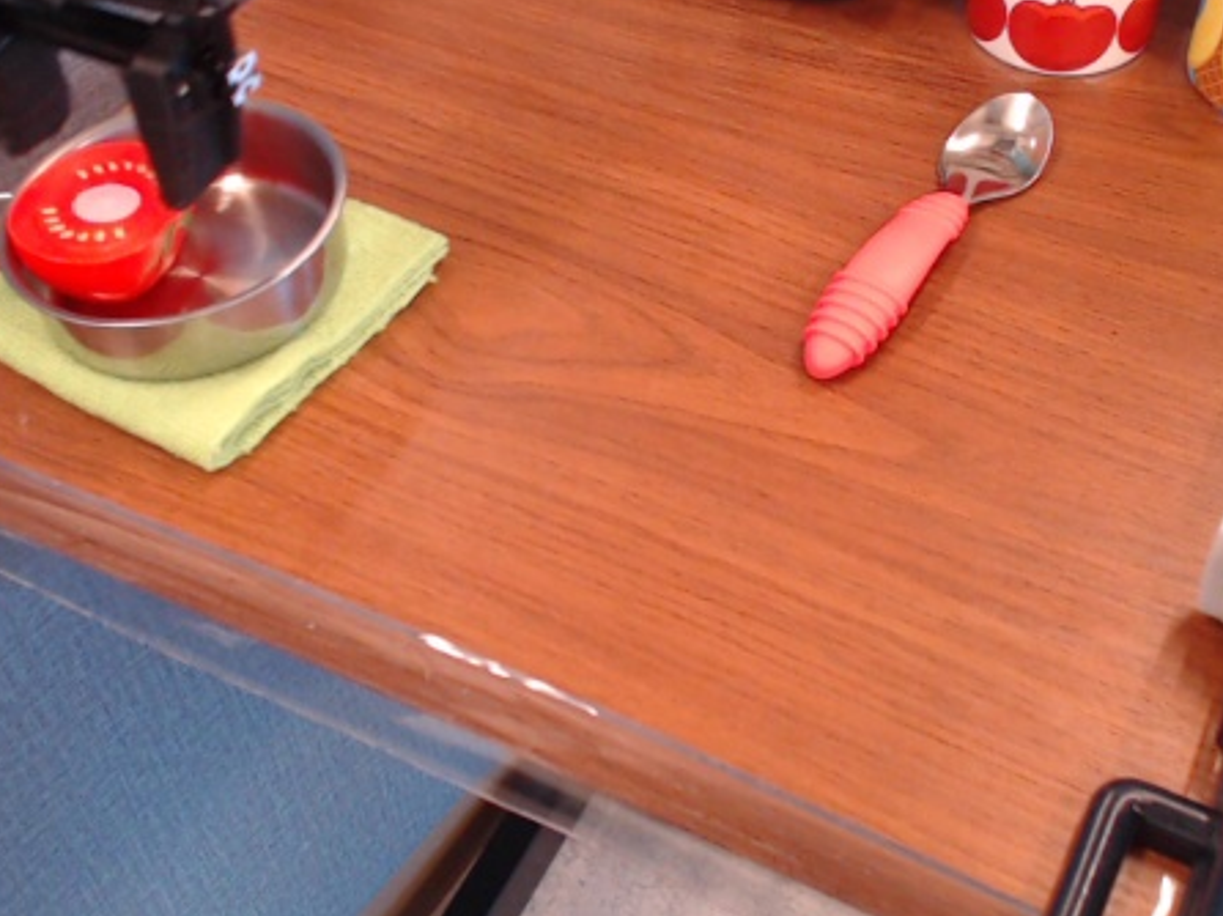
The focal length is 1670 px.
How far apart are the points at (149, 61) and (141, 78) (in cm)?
0.5
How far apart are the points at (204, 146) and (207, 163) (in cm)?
0.5
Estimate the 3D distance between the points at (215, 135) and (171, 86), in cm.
3.7
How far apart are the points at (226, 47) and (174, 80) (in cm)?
1.5
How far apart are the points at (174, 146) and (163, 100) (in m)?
0.015
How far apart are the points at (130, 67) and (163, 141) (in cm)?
2.1
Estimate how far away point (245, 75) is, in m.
0.413
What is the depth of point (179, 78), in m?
0.405
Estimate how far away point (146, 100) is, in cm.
40.9
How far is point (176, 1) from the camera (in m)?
0.394
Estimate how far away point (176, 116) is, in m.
0.410
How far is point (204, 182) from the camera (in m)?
0.443
